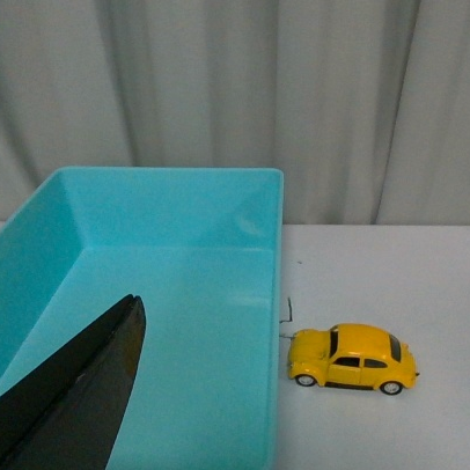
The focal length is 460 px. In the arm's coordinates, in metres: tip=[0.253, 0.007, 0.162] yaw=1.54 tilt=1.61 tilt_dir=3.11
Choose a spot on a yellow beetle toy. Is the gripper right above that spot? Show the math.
Yellow beetle toy: at (351, 358)
Going straight down, the gripper lands: below the image
Gap right in the image ≈ 0.053 m
Gap up in the image ≈ 0.185 m
Image right, in the arm's axes = (cos(yaw), sin(yaw)) = (cos(1.54), sin(1.54)) = (0.031, 1.000)
Image up, in the arm's axes = (-sin(yaw), cos(yaw)) = (-1.000, 0.031)
Move = gap right × image right + gap up × image up = 0.053 × (0.031, 1.000) + 0.185 × (-1.000, 0.031) = (-0.183, 0.059) m
Goal = tip + move = (0.253, 0.007) + (-0.183, 0.059) = (0.070, 0.066) m
Length of the move = √((-0.183)² + 0.059²) = 0.192 m
Lined up (within 0.02 m)? 0.192 ≥ 0.02, so no
